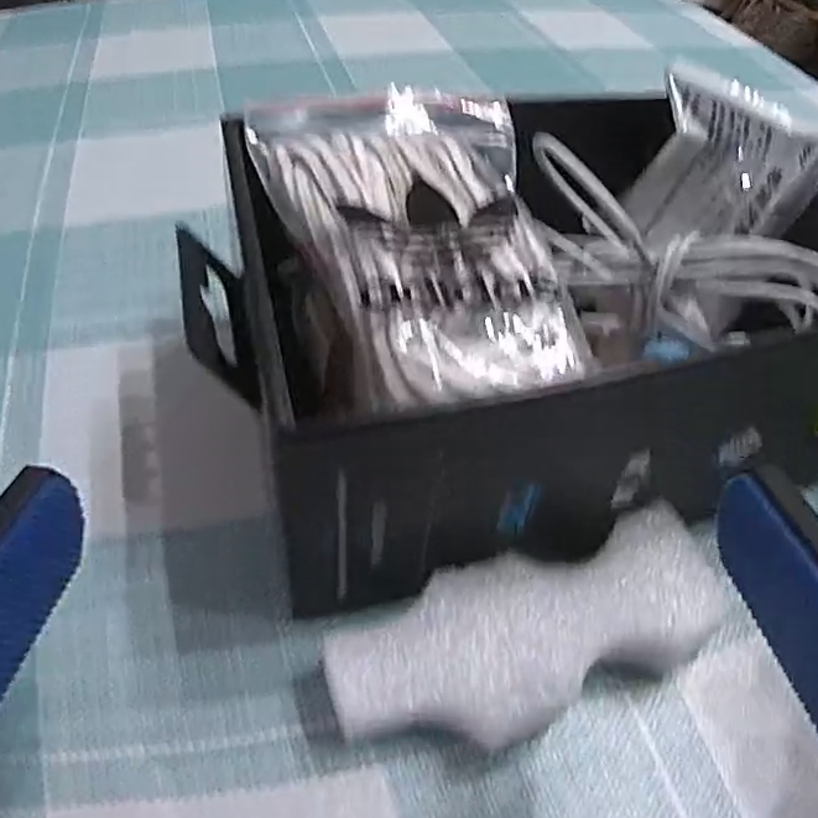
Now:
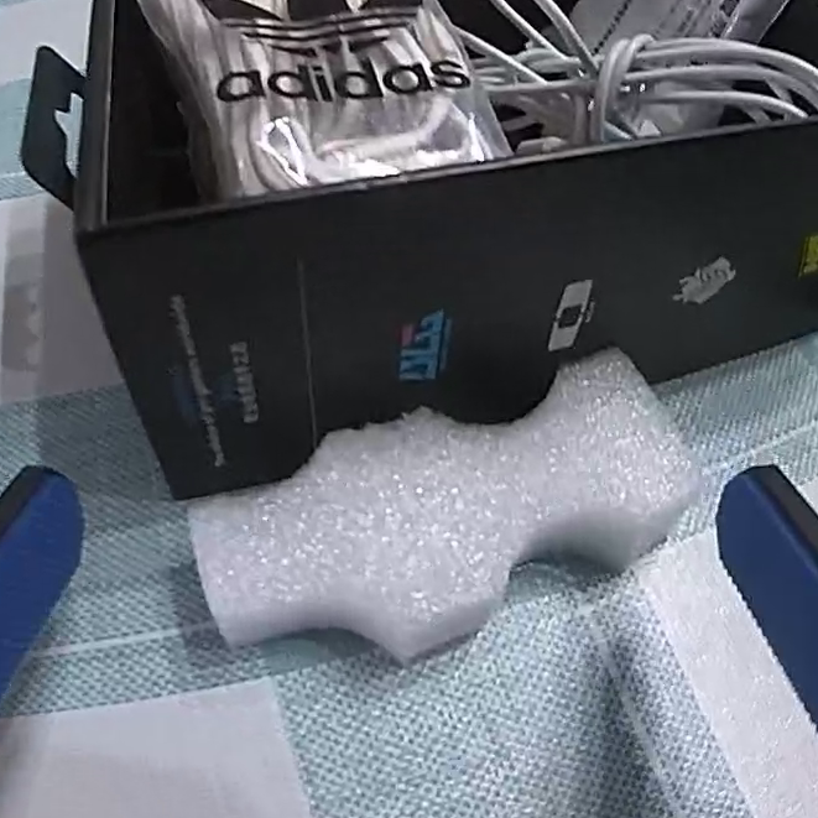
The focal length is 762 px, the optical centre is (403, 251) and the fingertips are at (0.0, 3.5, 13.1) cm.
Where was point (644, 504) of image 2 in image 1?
[686, 627]
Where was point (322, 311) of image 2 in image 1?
[449, 486]
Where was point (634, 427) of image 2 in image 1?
[677, 565]
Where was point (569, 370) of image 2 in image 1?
[626, 519]
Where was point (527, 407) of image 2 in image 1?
[592, 549]
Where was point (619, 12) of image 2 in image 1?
[667, 197]
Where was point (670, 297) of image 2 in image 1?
[709, 461]
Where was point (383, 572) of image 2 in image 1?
[484, 682]
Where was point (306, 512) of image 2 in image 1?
[421, 636]
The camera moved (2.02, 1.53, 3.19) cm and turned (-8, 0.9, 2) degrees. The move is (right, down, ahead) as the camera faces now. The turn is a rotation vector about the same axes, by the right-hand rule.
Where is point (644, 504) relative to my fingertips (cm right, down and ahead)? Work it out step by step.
Same point in image 1: (686, 627)
Lens distortion: too large to triangulate
Depth ≈ 12.4 cm
Right of the camera ≈ 4.2 cm
Down from the camera ≈ 4.5 cm
Offset = (right, down, depth) - fingertips = (4.2, 4.5, 12.4) - (0.0, 3.5, 13.1) = (4.2, 1.0, -0.7) cm
If I closed now, would that point be between the fingertips? maybe
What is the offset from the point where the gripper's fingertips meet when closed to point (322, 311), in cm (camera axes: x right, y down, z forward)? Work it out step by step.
Same point in image 1: (449, 486)
Lens distortion: small
Corrected for the turn = (449, 486) rotated by (8, -0.9, -2) degrees = (442, 372)
Disparity in x = 442 - 322 = 120 px
Pixels from centre = 442 - 403 = 39 px
Depth = (focal length × move right - pixels from centre × move ahead) / disparity = (762 × 2.02 - 39 × 3.19) / 120 = (1539.24 - 124.41) / 120 = 1414.83 / 120 = 11.8 cm
Right of the camera = (x - centre x) × depth / focal length = (322 - 403) × 11.8 / 762 = -1.3 cm
Down from the camera = (y - centre y) × depth / focal length = (311 - 251) × 11.8 / 762 = 0.9 cm
Offset = (right, down, depth) - fingertips = (-1.3, 0.9, 11.8) - (0.0, 3.5, 13.1) = (-1.3, -2.6, -1.3) cm
If I closed now, would that point be between the fingertips? no
